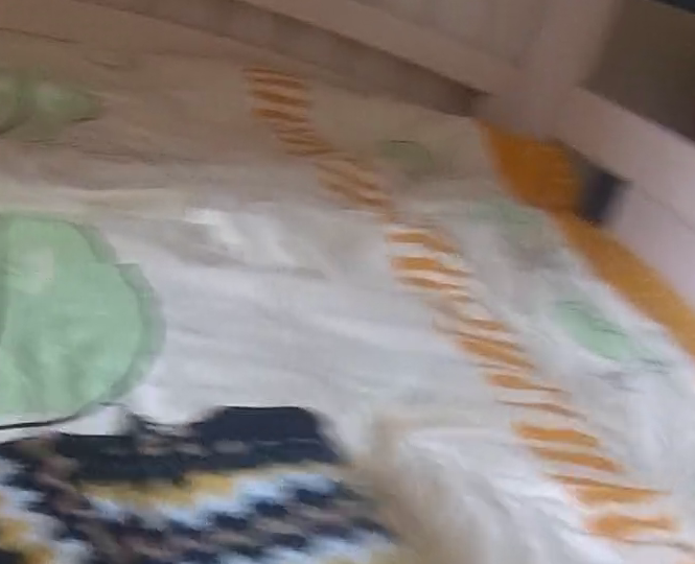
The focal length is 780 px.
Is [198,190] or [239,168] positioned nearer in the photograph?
[198,190]

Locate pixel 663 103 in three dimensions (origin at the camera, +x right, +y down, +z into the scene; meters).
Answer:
(0.720, -0.415, 1.628)

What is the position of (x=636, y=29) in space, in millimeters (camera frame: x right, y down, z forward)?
(582, -502, 1404)

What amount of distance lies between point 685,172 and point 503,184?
29.9 cm

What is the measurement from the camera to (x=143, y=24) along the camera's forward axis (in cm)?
118.4

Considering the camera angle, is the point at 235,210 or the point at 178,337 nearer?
the point at 178,337

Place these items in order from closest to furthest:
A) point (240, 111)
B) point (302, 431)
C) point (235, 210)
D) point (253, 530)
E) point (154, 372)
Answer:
point (253, 530), point (302, 431), point (154, 372), point (235, 210), point (240, 111)

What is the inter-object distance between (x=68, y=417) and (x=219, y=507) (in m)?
0.129

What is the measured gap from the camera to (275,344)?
1.710 ft

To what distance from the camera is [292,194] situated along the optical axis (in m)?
0.818

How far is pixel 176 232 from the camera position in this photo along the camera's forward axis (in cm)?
62.1

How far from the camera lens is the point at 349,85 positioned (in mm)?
1290

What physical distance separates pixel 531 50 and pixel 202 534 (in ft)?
4.638

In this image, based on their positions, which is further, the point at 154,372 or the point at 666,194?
the point at 666,194

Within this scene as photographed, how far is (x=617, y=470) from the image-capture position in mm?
570

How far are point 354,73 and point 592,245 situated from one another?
534 millimetres

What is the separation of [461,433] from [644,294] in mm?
639

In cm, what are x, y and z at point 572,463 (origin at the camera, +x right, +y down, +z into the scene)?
(16.7, 12.4, 54.3)

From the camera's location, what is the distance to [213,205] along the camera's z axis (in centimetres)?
68.9

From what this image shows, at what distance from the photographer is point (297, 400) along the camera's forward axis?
1.521ft

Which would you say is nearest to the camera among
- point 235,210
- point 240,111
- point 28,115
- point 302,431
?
point 302,431

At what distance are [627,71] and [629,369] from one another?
0.902 m

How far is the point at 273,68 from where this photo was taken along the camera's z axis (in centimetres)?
123.5
